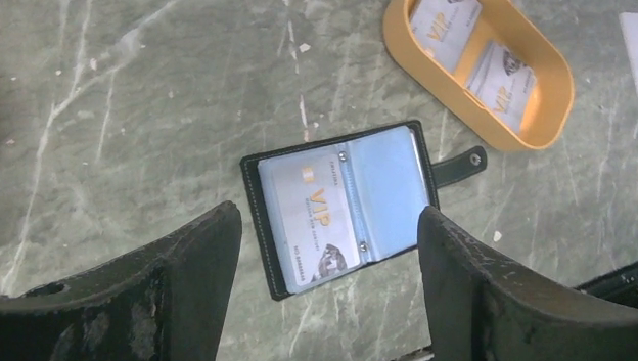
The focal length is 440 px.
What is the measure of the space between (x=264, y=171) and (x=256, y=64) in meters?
0.080

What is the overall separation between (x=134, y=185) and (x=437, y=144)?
0.795 ft

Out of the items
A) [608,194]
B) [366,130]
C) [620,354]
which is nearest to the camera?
[620,354]

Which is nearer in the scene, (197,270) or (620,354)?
(620,354)

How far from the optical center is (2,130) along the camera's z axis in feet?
0.870

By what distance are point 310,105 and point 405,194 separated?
10.5 centimetres

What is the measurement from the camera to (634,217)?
484 millimetres

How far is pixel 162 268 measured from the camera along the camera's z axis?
0.091 m

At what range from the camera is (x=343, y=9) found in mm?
351

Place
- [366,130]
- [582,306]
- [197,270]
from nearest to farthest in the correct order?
[582,306]
[197,270]
[366,130]

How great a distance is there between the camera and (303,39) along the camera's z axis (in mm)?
337

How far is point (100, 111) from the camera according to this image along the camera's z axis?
0.933 feet

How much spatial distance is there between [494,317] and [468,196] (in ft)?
1.108

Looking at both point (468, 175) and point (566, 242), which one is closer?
point (468, 175)

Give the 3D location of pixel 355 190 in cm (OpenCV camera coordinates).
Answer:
(2.9, 0.8, 34.1)

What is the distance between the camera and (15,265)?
0.873 ft

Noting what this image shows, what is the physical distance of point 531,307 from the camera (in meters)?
0.064

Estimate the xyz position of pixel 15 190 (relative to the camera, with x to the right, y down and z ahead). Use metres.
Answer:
(-0.176, 0.006, 0.267)

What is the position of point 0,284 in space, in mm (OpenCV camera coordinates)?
(-180, 59, 263)

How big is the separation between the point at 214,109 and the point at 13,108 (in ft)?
0.379

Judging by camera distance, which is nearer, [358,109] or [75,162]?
[75,162]

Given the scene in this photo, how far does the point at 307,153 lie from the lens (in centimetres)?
32.4

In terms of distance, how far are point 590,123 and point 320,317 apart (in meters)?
0.361
